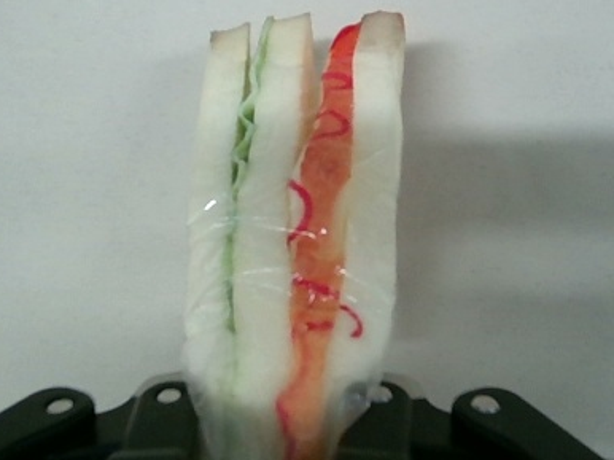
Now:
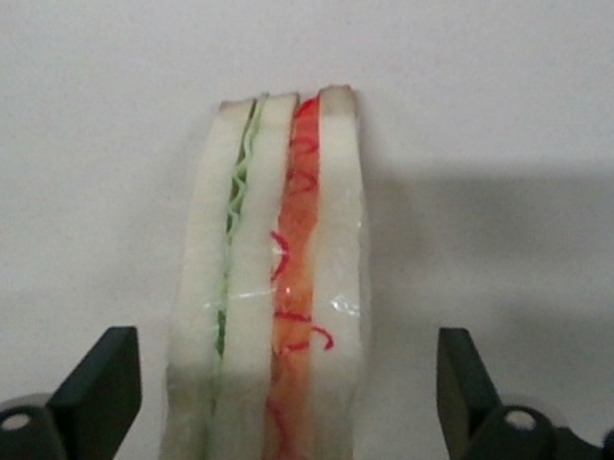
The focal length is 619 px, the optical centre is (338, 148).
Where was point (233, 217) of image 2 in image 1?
moved
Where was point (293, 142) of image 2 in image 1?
moved
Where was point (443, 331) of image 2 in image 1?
on the gripper
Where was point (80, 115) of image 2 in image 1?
[146, 14]
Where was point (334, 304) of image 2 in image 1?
moved
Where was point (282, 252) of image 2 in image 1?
moved
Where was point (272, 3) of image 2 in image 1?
out of view
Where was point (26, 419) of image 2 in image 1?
on the gripper
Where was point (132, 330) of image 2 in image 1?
on the gripper
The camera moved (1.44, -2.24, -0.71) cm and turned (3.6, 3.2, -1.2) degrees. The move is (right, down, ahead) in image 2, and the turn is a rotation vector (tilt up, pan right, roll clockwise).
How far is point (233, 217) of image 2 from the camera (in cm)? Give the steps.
Same point in image 1: it moved, so can't triangulate
Estimated depth: about 16.2 cm
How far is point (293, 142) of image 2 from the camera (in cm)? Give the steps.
Same point in image 1: it moved, so can't triangulate
Estimated depth: about 18.0 cm
